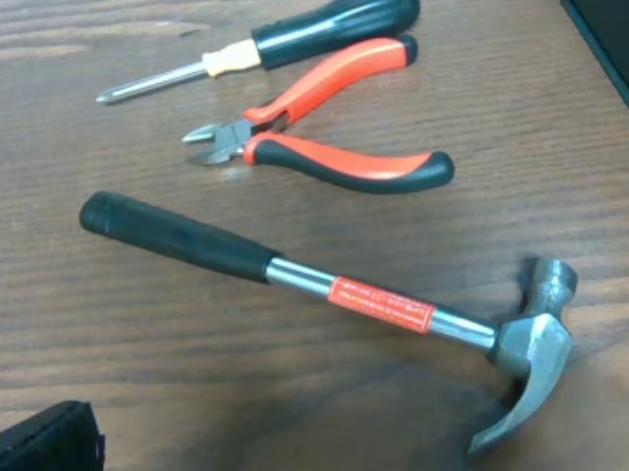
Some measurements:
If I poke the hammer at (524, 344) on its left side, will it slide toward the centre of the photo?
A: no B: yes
A: no
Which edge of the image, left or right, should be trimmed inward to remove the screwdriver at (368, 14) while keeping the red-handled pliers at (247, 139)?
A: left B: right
B: right
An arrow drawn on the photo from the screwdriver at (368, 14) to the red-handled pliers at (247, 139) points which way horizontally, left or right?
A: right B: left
B: left
